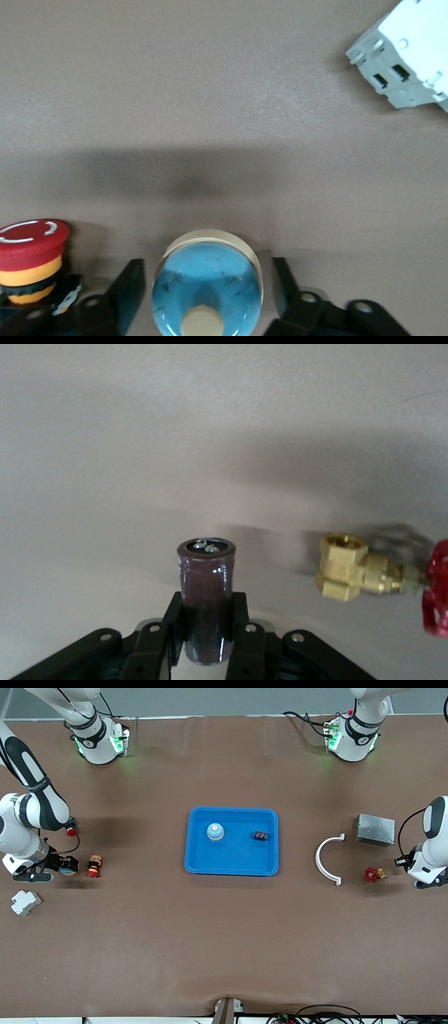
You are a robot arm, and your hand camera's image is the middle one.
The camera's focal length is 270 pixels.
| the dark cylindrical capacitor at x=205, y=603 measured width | 0.025 meters |
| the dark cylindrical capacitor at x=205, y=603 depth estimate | 0.131 meters |
